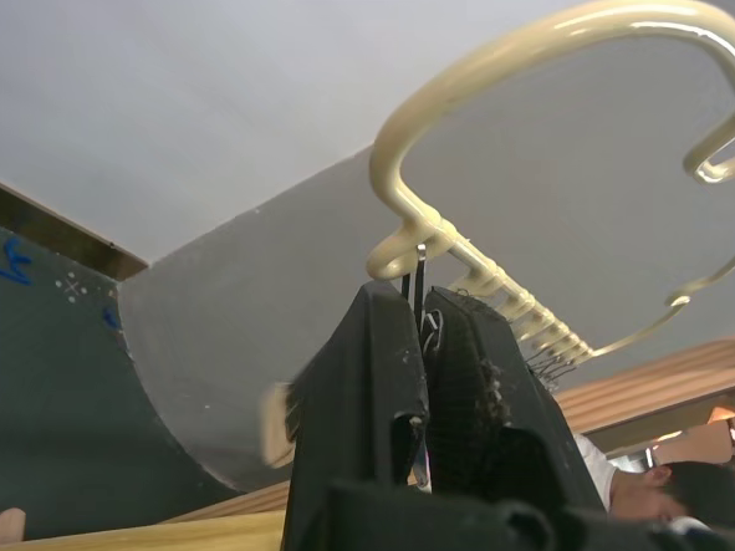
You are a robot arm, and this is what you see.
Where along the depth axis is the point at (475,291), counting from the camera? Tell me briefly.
Along the camera's viewing axis, the point at (475,291) is 136 millimetres out.

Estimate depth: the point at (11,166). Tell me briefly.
Measured from the camera, the point at (11,166) is 839 millimetres away.

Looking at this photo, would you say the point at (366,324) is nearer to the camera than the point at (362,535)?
Nope.

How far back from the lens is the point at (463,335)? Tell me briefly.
From where the picture was taken, the point at (463,335) is about 77 millimetres away.

